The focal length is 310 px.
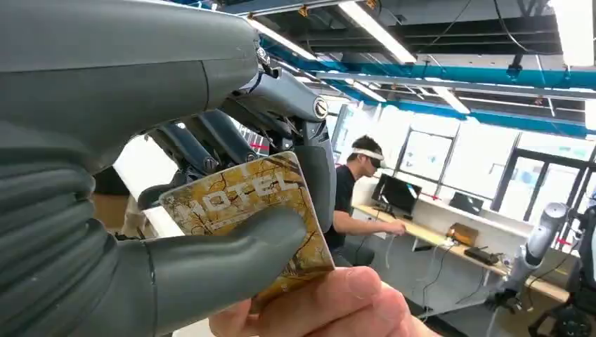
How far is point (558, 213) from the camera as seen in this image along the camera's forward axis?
4.883 ft

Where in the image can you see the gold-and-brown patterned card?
(244,215)
